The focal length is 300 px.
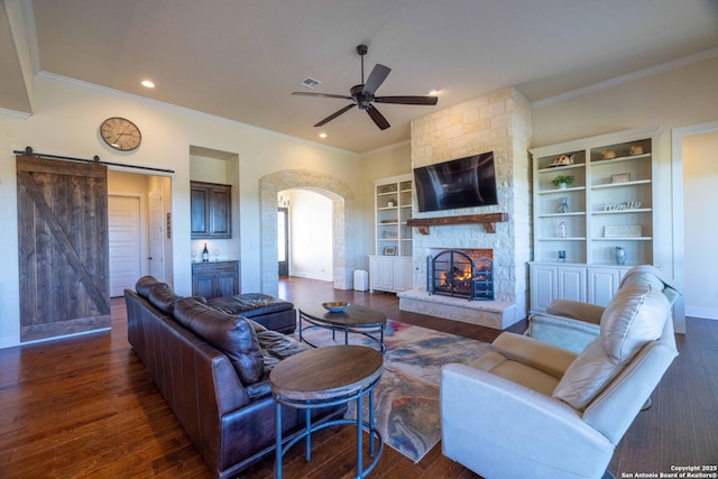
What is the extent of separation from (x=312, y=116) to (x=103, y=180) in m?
3.24

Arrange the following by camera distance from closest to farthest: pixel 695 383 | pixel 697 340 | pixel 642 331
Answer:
pixel 642 331 → pixel 695 383 → pixel 697 340

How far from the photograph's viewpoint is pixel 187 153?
5082 mm

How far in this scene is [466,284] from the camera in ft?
16.3

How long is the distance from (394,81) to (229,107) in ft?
8.87

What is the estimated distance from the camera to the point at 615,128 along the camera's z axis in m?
4.26

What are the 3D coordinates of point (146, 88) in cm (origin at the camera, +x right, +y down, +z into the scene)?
(-298, -212, 425)

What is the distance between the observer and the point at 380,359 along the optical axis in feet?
5.64

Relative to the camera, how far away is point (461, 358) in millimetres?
3211

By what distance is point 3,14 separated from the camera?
7.13 ft

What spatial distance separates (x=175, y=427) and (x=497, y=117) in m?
5.16

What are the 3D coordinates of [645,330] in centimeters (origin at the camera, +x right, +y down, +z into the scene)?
(117, 37, 123)

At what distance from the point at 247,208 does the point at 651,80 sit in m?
6.42

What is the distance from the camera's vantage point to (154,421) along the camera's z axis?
2.17 m

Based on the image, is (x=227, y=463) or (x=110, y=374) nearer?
(x=227, y=463)

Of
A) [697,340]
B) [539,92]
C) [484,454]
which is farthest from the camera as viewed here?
[539,92]

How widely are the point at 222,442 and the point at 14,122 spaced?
4810 mm

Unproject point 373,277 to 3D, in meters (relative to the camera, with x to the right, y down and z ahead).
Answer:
(0.33, 0.91, 7.21)

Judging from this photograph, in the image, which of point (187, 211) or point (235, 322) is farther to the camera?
point (187, 211)

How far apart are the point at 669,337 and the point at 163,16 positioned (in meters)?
4.41

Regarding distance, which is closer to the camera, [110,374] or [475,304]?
[110,374]

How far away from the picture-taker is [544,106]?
15.9ft

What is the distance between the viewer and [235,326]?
1.68 meters
